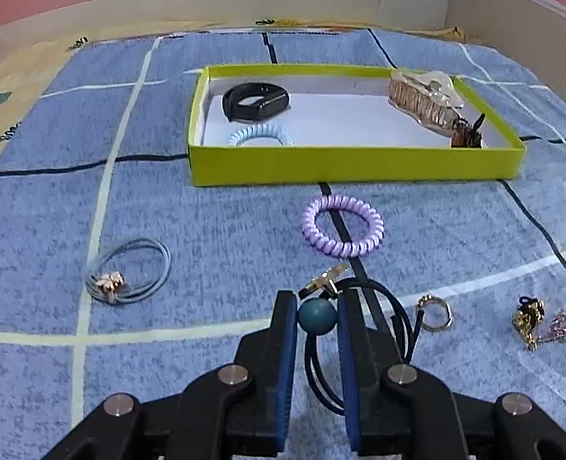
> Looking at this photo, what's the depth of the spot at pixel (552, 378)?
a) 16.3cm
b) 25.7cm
a
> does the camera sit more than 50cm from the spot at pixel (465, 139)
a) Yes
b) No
b
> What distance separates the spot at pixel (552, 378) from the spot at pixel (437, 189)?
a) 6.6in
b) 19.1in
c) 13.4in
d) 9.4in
a
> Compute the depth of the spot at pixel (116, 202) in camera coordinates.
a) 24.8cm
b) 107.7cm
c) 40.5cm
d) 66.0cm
a
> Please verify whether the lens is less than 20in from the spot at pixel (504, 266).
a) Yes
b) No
a
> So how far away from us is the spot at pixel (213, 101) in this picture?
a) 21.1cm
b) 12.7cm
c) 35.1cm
c
